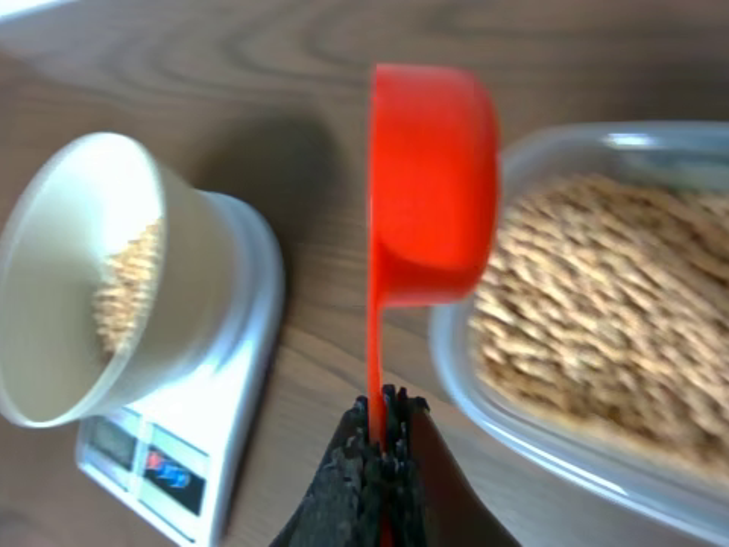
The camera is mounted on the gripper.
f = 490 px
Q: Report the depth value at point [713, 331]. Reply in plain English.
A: 0.164 meters, roughly.
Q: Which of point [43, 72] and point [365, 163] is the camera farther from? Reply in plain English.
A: It's point [43, 72].
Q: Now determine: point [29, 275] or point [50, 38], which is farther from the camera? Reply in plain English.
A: Point [50, 38], I'd say.
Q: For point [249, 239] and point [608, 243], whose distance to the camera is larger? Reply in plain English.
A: The farther one is point [249, 239].
